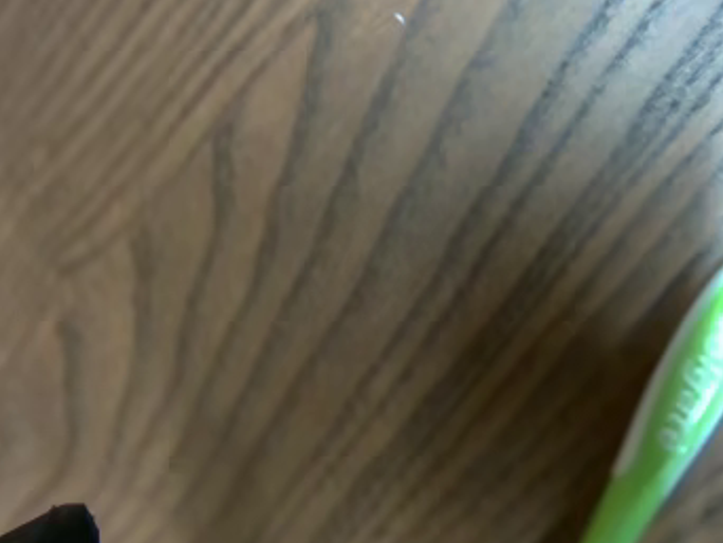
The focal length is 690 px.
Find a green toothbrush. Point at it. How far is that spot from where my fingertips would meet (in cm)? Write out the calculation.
Where the fingertips would meet: pixel (436, 541), depth ≈ 9.5 cm
Green toothbrush: pixel (700, 370), depth ≈ 12.7 cm
Forward = object depth - fingertip depth = 12.7 - 9.5 = 3.2 cm
Right of the fingertips ≈ 4.8 cm
Down from the fingertips ≈ -2.0 cm
Total distance = √(forward² + right² + down²) = √(3.2² + 4.8² + (-2.0)²) = 6.1 cm
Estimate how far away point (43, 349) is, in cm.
17.0
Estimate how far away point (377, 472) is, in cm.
15.4
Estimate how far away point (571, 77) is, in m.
0.131
